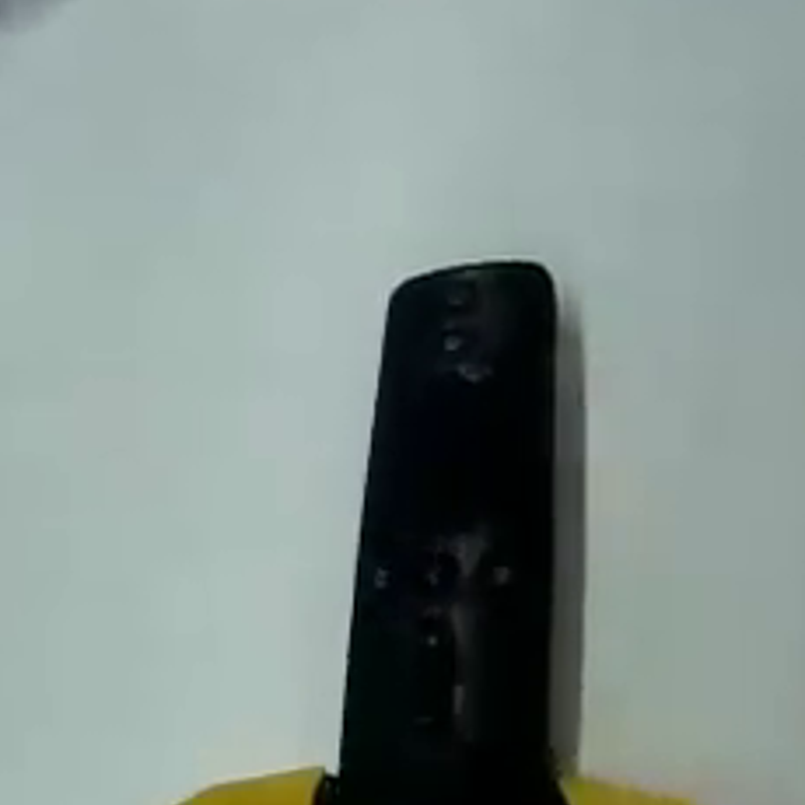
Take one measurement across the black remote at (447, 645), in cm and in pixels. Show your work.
True span ≈ 3.3 cm
Endpoints: (352, 635), (547, 657)
Span in pixels = √((547 - 352)² + (657 - 635)²) = 196 px
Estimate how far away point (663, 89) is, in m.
0.19
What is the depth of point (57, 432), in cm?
18.7
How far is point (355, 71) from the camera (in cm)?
22.3
